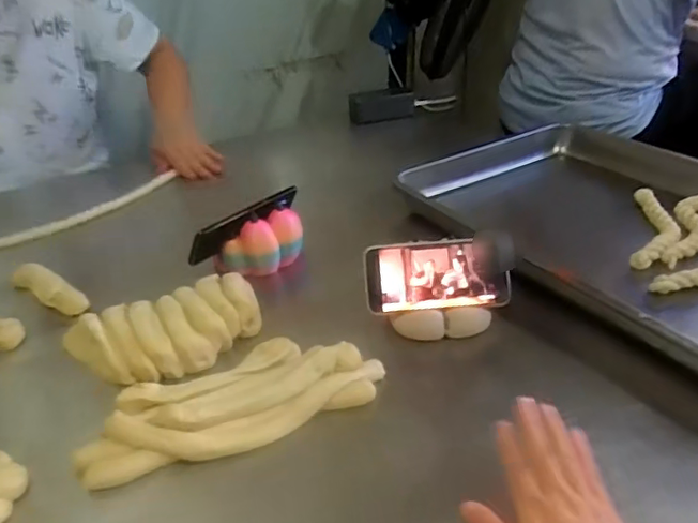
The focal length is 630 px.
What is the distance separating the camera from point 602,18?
1248mm

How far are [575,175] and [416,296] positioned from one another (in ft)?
1.787

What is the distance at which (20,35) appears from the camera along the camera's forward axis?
1.095 metres

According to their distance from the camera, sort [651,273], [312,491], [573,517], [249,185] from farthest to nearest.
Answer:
[249,185], [651,273], [312,491], [573,517]

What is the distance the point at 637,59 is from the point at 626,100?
3.26 inches

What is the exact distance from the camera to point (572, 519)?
0.416m

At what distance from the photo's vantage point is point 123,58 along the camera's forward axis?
1.206 metres

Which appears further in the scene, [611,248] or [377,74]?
[377,74]

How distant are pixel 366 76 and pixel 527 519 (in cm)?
155.3

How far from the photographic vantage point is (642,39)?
1.256m

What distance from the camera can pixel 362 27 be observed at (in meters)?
1.749

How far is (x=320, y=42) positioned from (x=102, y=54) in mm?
707

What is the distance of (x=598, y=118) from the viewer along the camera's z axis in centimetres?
129.2

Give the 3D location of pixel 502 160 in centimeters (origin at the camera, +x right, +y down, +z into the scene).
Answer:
(25.4, -16.7, 103.8)

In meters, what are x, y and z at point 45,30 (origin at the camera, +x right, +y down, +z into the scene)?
(-0.542, -0.412, 1.121)

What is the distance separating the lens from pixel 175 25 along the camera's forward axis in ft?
5.100

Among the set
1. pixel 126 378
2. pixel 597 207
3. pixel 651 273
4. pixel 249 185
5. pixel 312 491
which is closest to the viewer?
pixel 312 491

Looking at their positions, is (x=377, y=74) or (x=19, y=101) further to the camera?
(x=377, y=74)

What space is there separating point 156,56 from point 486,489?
1.068 m

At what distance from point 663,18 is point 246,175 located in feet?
3.575

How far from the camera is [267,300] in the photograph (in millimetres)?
804

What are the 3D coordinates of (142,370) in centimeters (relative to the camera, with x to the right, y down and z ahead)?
(-20.2, 10.6, 61.5)

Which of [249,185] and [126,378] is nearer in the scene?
[126,378]
